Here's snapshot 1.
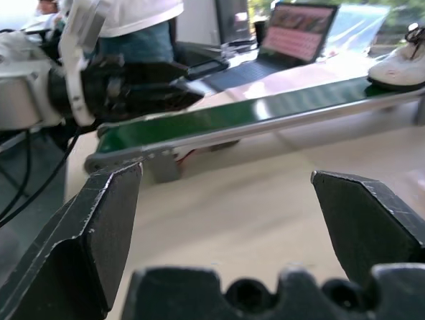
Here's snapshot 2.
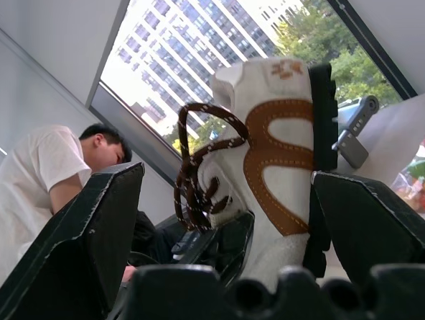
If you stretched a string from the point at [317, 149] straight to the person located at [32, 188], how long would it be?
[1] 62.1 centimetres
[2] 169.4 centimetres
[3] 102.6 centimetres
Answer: 3
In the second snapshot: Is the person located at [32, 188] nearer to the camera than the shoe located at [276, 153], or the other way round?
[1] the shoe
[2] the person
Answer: 1
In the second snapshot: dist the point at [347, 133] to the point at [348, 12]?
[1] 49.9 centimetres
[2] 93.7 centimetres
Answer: 1
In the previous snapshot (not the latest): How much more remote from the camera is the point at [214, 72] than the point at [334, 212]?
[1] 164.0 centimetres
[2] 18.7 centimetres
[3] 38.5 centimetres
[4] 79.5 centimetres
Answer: 4
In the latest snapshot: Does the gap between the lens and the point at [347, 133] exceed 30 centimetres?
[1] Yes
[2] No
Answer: 1
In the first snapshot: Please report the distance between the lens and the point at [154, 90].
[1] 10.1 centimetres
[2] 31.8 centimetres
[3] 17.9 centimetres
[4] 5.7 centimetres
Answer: 2
